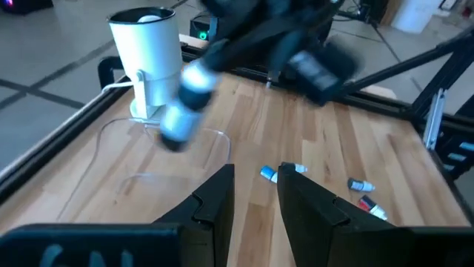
**How far must you still advance to be level with the small bottle seen at (179, 111), in inches? Roughly is fine. Use a full sentence.**
The forward offset of the small bottle seen at (179, 111) from the gripper's fingertips along the gripper's pointing direction is 5 inches.

**Verify: TCP axis passes within 1.9 inches of the small bottle seen at (179, 111).**
no

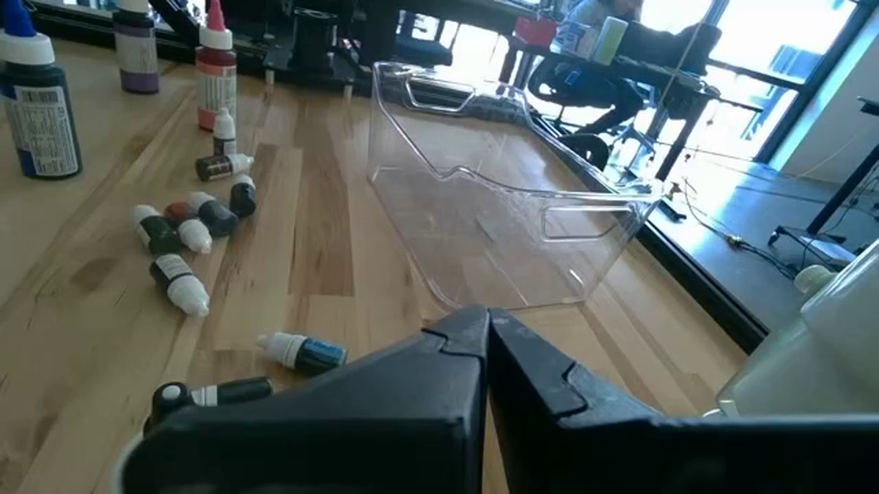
**How far must you still advance to be level with the blue-tipped bottle seen at (304, 353), in inches? Roughly is fine. Use a full sentence.**
The forward offset of the blue-tipped bottle seen at (304, 353) from the gripper's fingertips along the gripper's pointing direction is 4 inches.

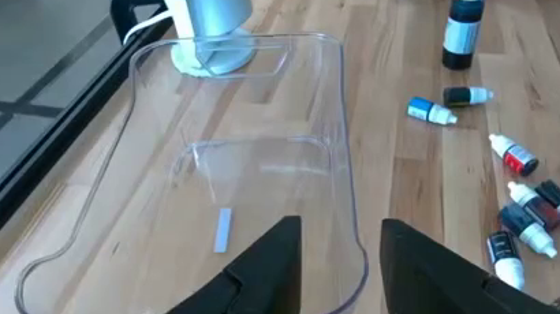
**How far must you still advance to be level with the bottles seen at (525, 200), in inches? Roughly is fine. Use a full sentence.**
The forward offset of the bottles seen at (525, 200) from the gripper's fingertips along the gripper's pointing direction is 9 inches.

